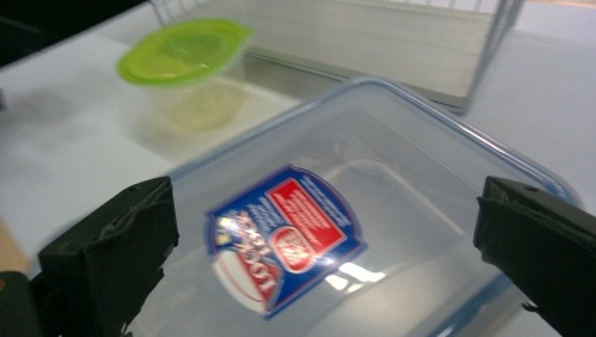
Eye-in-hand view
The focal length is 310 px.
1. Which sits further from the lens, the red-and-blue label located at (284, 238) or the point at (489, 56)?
The point at (489, 56) is deeper.
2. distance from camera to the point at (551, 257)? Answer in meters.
Roughly 0.065 m from the viewpoint.
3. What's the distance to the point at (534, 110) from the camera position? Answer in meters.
I'd say 0.234 m.
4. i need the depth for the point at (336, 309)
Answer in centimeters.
The point at (336, 309) sits about 16.2 cm away.
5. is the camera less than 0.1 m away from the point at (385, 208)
No
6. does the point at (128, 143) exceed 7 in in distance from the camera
Yes
